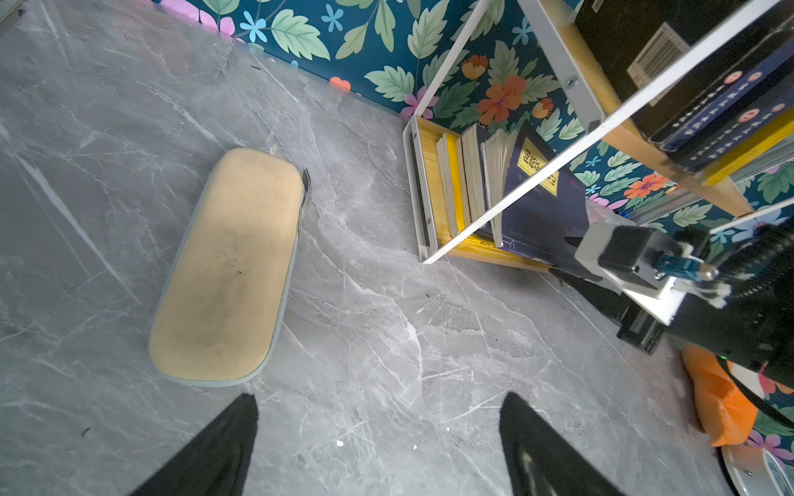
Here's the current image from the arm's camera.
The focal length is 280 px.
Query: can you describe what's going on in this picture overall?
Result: it's a view looking down at a grey marbled surface with a beige zip-up case lying on it. a shelf unit stands against a dark floral wall on the right, and part of a black and white robot arm is in front of it. two dark blurry gripper tips poke in at the bottom edge.
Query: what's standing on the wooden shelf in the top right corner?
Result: a row of books
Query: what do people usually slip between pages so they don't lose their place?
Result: a bookmark
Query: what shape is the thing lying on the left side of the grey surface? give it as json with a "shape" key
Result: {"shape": "rounded rectangle"}
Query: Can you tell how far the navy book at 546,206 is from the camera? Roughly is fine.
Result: approx. 35 centimetres
